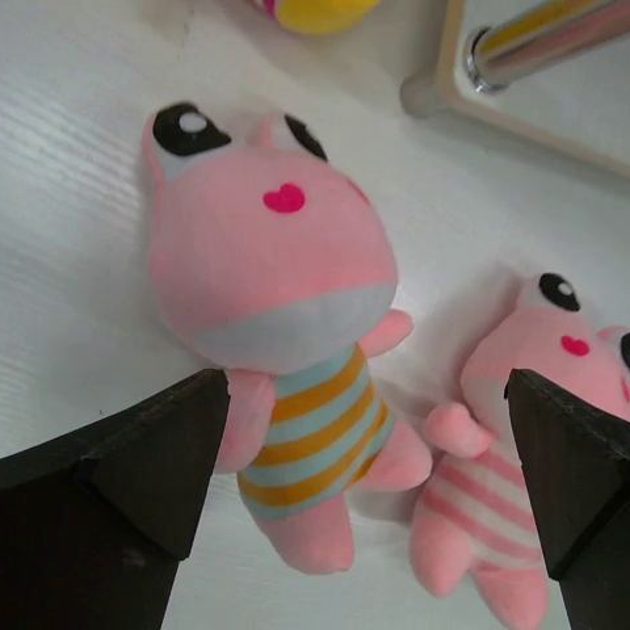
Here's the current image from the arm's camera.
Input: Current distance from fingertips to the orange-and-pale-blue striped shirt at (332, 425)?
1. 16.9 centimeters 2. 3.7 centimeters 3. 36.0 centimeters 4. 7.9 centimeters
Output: 4
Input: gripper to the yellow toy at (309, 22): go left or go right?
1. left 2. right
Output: 1
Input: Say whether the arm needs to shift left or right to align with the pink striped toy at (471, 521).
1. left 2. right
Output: 2
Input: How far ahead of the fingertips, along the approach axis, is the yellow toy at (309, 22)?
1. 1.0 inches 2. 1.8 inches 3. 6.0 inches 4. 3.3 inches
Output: 3
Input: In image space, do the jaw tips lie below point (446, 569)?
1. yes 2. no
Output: 2
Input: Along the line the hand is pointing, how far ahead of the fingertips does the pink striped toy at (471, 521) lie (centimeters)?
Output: 1.1 centimeters
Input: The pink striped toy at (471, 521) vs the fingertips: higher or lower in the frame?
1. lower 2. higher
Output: 1
